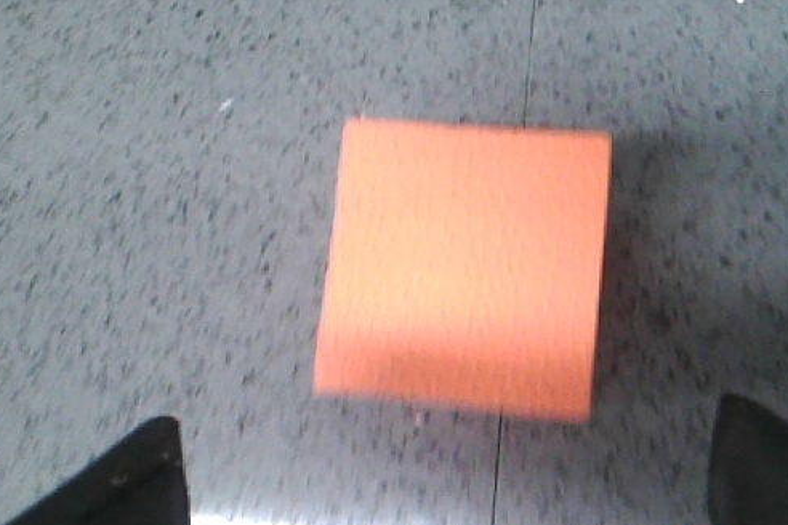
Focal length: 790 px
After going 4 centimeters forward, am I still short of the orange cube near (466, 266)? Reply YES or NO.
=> YES
